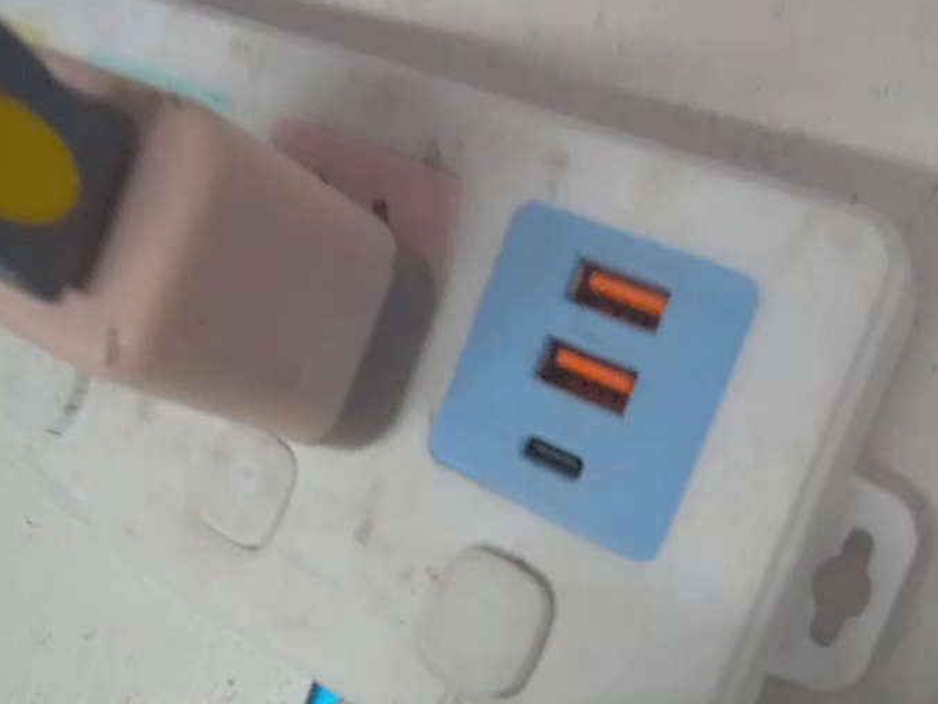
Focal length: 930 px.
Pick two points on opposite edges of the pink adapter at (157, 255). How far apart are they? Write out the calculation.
Actual size ≈ 2.7 cm
Opposite edges: (93, 376), (227, 123)
Size in the image = √((227 - 93)² + (376 - 123)²) = 286 px
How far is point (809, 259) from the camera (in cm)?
10.6
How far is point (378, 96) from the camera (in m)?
0.130
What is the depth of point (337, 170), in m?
0.130
